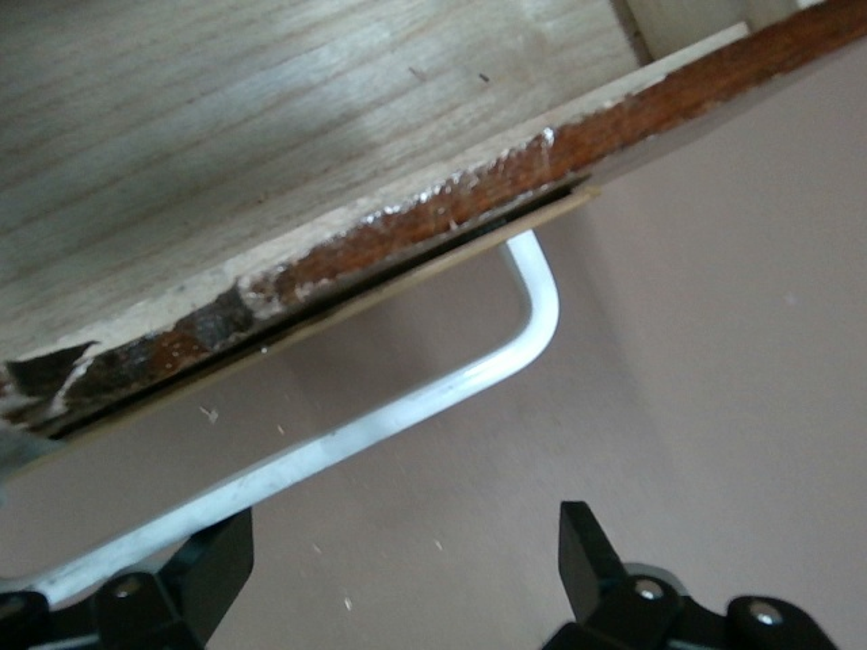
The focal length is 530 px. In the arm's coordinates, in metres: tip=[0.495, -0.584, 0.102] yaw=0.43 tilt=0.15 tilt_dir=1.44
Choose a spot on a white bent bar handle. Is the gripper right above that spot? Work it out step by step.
White bent bar handle: at (290, 466)
Spot straight below the gripper: (402, 456)
Offset right in the image ≈ -0.028 m
Offset up in the image ≈ 0.028 m
Image right, in the arm's axes = (cos(yaw), sin(yaw)) = (cos(0.43), sin(0.43)) = (0.909, 0.417)
Image up, in the arm's axes = (-sin(yaw), cos(yaw)) = (-0.417, 0.909)
Move = offset right × image right + offset up × image up = -0.028 × (0.909, 0.417) + 0.028 × (-0.417, 0.909) = (-0.037, 0.014) m
Target = tip + move = (0.495, -0.584) + (-0.037, 0.014) = (0.458, -0.570) m
Distance to move = √((-0.037)² + 0.014²) = 0.040 m
Lined up (within 0.02 m)? 0.040 ≥ 0.02, so no
